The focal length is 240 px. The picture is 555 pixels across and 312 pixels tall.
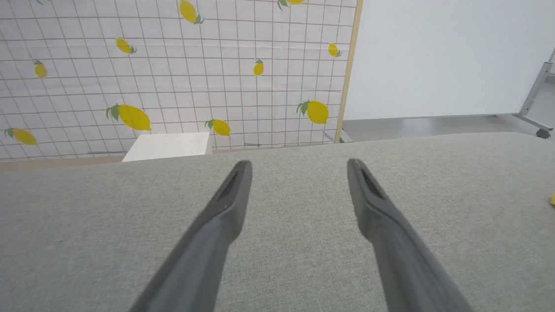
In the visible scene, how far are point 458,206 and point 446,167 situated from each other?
84mm

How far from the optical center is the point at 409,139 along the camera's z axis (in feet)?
1.307

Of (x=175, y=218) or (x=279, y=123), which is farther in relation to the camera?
(x=279, y=123)

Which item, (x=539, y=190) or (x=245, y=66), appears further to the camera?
(x=245, y=66)

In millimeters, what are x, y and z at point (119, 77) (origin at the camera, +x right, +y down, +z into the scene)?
(-448, -223, 688)

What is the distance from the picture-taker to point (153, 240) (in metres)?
0.204

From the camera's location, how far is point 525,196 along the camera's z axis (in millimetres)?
255

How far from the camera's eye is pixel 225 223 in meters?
0.081

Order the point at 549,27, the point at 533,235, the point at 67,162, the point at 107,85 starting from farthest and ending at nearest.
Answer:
the point at 549,27 → the point at 67,162 → the point at 107,85 → the point at 533,235

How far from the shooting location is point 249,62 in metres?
0.716

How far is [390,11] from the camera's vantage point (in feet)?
2.702

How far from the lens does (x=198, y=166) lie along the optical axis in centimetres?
30.4

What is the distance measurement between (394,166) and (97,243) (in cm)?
32.3

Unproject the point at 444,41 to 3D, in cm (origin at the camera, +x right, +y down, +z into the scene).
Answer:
(68.2, -47.2, 91.7)

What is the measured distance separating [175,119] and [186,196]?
0.605 metres

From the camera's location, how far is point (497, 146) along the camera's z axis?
1.220ft

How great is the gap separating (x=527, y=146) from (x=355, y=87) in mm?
664

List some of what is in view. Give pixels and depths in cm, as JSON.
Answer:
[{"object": "lemon-print screen", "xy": [164, 66], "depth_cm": 69.0}]
